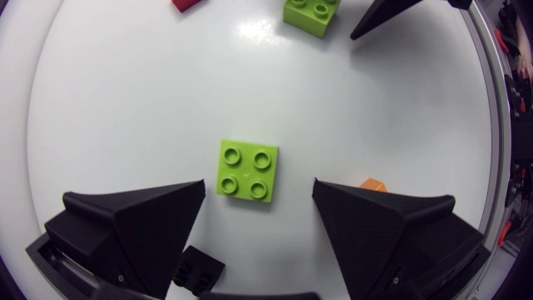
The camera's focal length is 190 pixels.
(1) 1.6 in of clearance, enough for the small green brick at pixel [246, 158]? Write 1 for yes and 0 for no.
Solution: 1
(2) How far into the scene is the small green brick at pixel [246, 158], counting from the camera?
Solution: Its depth is about 100 mm.
